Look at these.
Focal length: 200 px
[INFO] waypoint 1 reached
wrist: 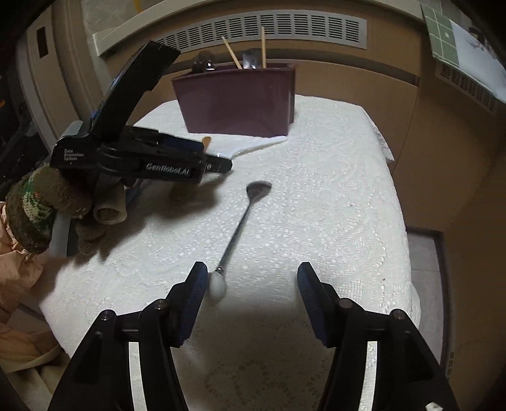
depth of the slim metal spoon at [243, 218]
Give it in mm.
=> roughly 181 millimeters
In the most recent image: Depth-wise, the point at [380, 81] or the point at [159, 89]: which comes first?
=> the point at [380, 81]
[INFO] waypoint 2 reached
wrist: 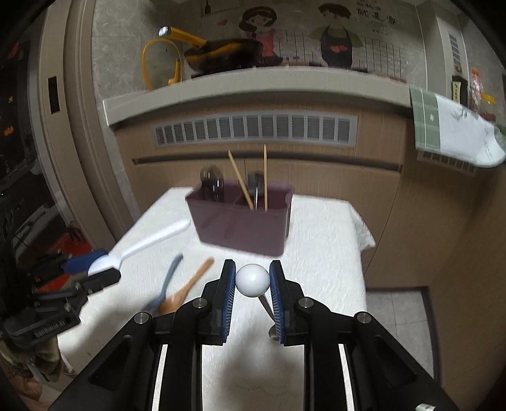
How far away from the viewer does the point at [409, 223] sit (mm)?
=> roughly 474 millimeters
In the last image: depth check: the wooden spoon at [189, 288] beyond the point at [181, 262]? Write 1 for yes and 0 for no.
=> 0
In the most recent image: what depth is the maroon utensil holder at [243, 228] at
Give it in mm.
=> roughly 331 millimeters
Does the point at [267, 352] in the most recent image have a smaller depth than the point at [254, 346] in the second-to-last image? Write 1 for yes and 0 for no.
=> 0
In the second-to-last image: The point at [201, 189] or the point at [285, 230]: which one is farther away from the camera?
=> the point at [201, 189]
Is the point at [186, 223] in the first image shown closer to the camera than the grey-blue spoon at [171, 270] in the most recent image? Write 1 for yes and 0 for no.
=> 1
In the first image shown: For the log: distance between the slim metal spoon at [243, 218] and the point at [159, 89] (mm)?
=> roughly 566 millimeters
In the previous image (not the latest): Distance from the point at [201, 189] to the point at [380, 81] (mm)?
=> roughly 459 millimeters
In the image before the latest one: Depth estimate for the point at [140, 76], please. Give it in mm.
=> roughly 89 millimeters
